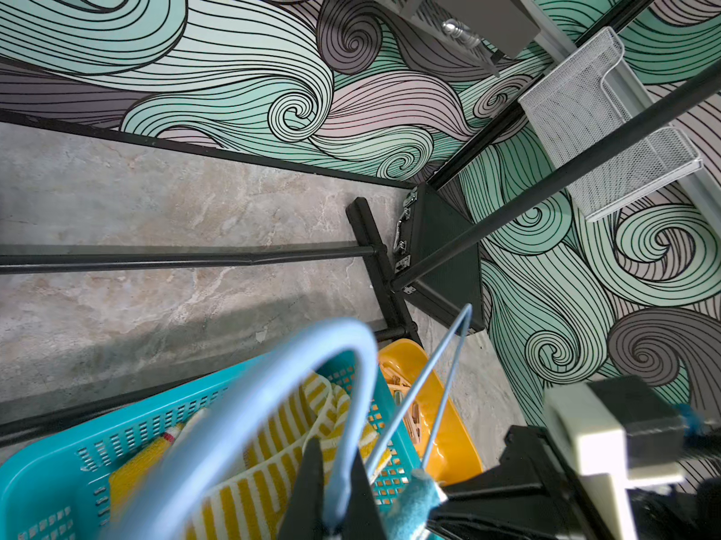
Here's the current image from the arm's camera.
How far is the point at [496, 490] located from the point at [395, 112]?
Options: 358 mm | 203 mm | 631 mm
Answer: 631 mm
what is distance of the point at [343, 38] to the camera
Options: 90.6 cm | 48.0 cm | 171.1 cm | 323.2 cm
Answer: 48.0 cm
